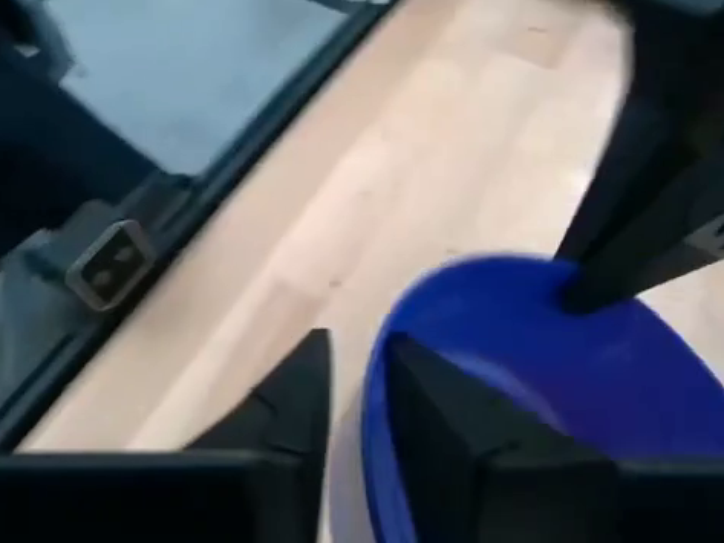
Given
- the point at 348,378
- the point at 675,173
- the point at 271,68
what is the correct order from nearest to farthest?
1. the point at 675,173
2. the point at 348,378
3. the point at 271,68

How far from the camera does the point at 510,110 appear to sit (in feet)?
1.220

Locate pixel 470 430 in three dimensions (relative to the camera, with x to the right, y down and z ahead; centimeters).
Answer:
(1.4, 2.1, 6.6)

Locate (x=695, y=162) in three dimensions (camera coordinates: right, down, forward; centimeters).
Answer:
(8.2, -2.7, 13.0)

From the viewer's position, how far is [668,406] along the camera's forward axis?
14.1cm

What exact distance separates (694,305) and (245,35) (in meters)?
1.534

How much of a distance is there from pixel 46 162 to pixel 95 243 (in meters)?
0.397

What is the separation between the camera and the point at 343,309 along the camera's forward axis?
293 mm

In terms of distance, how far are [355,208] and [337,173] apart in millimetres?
31

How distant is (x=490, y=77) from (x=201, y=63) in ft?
4.270

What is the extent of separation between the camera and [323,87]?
37.7 cm

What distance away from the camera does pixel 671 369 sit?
0.467ft

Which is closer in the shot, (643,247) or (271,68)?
(643,247)

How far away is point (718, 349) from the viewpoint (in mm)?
292

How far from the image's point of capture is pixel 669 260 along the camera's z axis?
137 millimetres

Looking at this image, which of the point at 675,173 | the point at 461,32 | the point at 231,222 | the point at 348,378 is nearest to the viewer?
the point at 675,173

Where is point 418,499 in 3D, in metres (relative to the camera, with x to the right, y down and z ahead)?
(0.009, 0.038, 0.084)

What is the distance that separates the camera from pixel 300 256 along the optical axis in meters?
0.308

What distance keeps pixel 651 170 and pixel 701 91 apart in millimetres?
21

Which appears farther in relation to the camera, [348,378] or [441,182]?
[441,182]

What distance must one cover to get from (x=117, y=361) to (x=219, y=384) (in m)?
0.062

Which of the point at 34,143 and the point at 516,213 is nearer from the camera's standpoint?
the point at 516,213

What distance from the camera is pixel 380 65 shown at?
0.391 m
